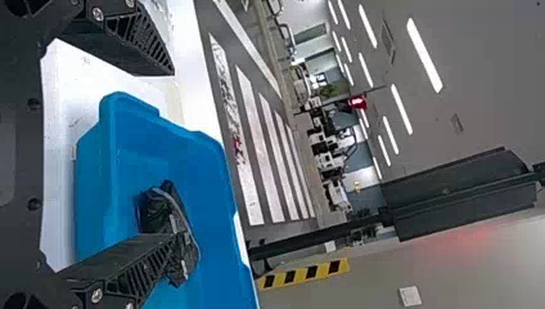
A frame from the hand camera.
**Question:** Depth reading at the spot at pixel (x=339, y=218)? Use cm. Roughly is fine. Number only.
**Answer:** 741

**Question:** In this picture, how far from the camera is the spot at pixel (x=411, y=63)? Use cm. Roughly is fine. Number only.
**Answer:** 492

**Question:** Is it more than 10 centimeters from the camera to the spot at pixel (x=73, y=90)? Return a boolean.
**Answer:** True

